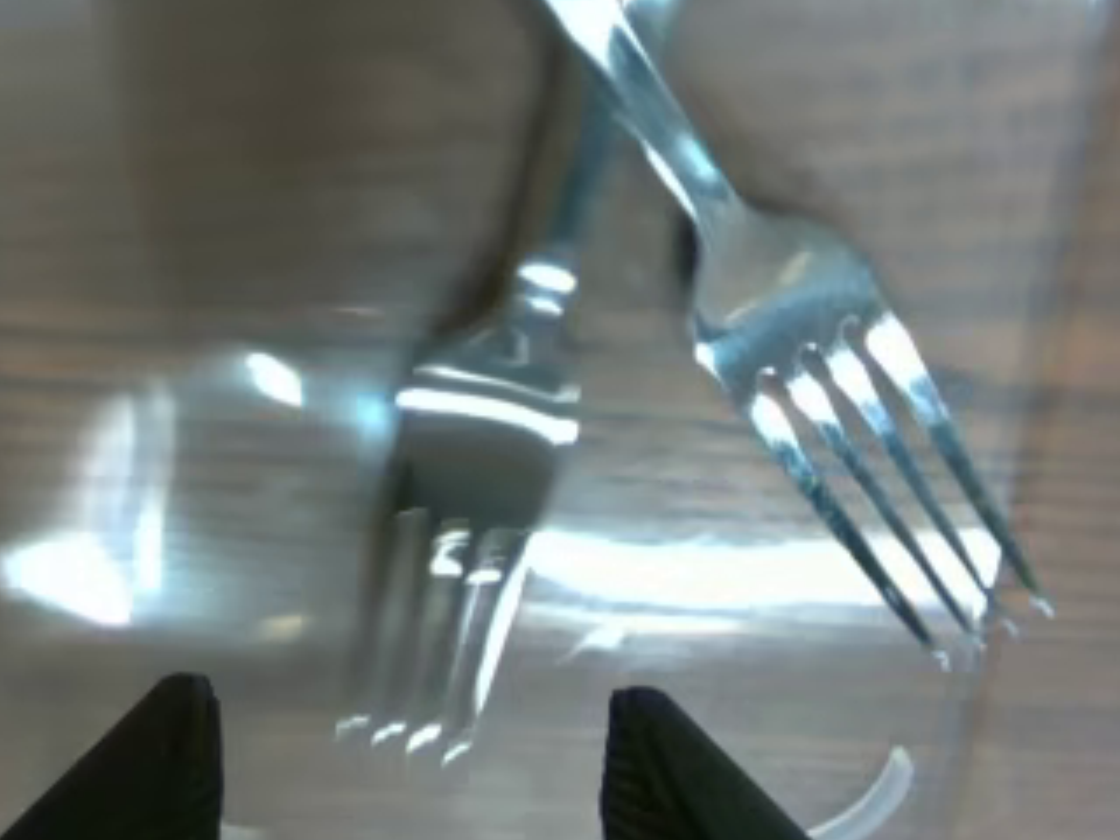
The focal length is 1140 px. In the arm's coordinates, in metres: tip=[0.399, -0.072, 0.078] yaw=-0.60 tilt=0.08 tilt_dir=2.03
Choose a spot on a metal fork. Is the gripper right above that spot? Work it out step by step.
Metal fork: at (488, 397)
Going straight down, the gripper lands at: (447, 339)
Error right in the image ≈ 0.006 m
Error up in the image ≈ -0.009 m
Image right, in the arm's axes = (cos(yaw), sin(yaw)) = (cos(-0.60), sin(-0.60)) = (0.825, -0.565)
Image up, in the arm's axes = (-sin(yaw), cos(yaw)) = (0.565, 0.825)
Move = error right · image right + error up · image up = 0.006 · (0.825, -0.565) + (-0.009) · (0.565, 0.825) = (0.000, -0.011) m
Target = tip + move = (0.399, -0.072) + (0.000, -0.011) = (0.399, -0.083) m
Length of the move = √(0.000² + (-0.011)²) = 0.011 m
Lined up (within 0.02 m)? 0.011 < 0.02, so yes
